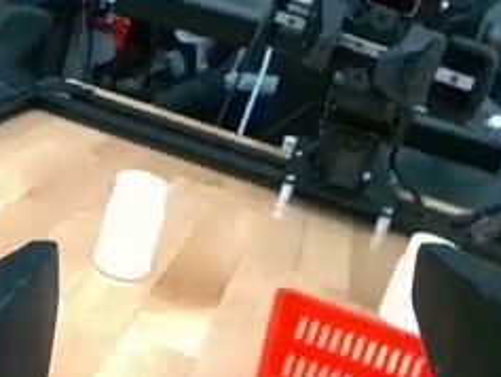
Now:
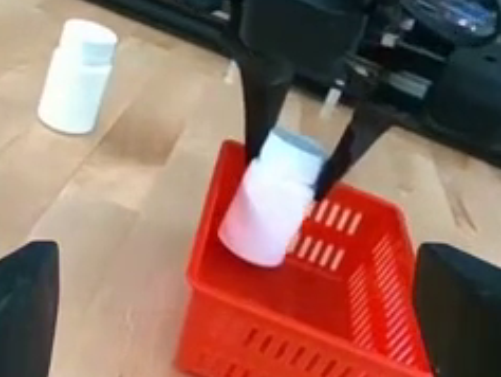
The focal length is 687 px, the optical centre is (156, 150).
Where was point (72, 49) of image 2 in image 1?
[126, 200]
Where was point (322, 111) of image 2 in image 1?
[372, 241]
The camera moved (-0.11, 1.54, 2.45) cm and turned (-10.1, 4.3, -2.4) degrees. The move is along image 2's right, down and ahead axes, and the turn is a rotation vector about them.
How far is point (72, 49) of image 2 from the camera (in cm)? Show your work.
Same point in image 1: (126, 200)
Lens distortion: small
Corrected for the turn = (126, 200) rotated by (10.1, -4.3, 2.4) degrees = (74, 76)
Disparity in y = 76 − 49 = 27 px
Pixels from centre = 76 − 150 = -74 px
Depth = (focal length × move down − pixels from centre × move ahead) / disparity = (687 × 1.54 − (-74) × 2.45) / 27 = (1057.98 − (-181.3)) / 27 = 1239.28 / 27 = 45.9 cm
